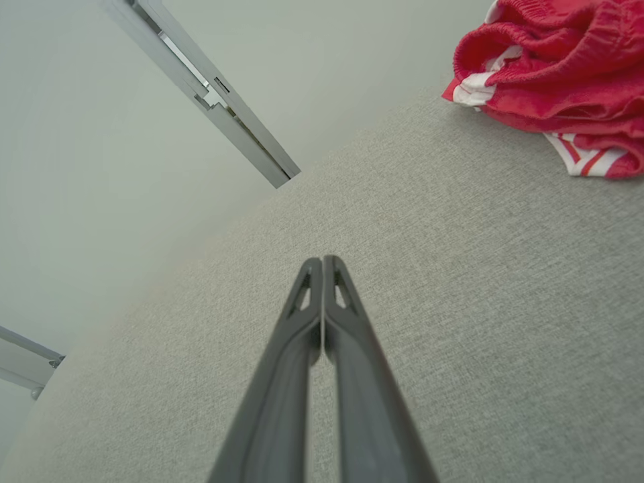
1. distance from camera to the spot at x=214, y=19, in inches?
22.4 inches.
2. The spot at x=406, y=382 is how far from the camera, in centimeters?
17.3 centimeters.
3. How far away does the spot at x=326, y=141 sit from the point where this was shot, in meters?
0.726 meters.
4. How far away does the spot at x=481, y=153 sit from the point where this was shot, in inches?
9.5 inches.
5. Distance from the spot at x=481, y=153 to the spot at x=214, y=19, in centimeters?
55.8 centimeters.
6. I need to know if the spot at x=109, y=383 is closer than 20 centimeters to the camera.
No.
